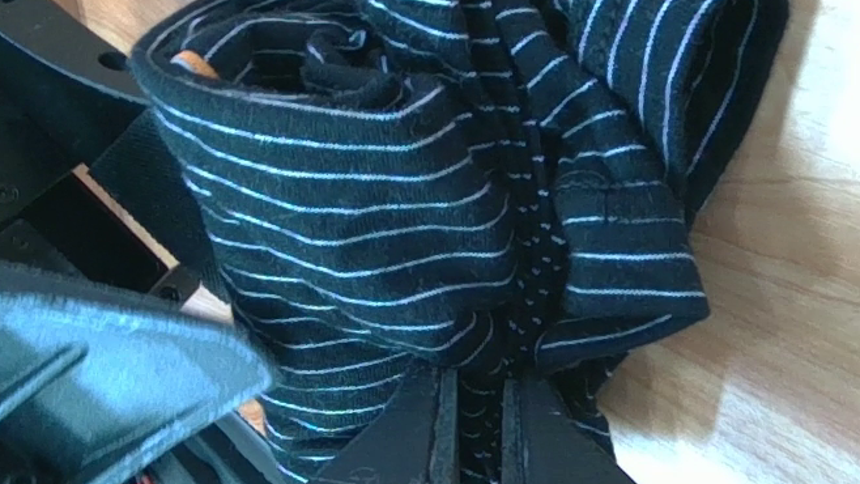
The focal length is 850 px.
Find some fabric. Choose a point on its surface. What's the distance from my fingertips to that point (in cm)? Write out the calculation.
Where the fingertips would meet: pixel (491, 378), depth ~ 14.9 cm
Fabric: pixel (456, 122), depth ~ 11.8 cm
Ahead = object depth - fingertip depth = 11.8 - 14.9 = -3.1 cm
Right of the fingertips ~ -0.5 cm
Down from the fingertips ~ -3.9 cm
Straight-line distance = sqrt(ahead**2 + right**2 + down**2) = sqrt((-3.1)**2 + (-0.5)**2 + (-3.9)**2) = 5.0 cm
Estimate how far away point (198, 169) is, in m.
0.13
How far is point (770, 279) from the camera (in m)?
0.12
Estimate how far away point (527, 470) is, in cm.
9.2
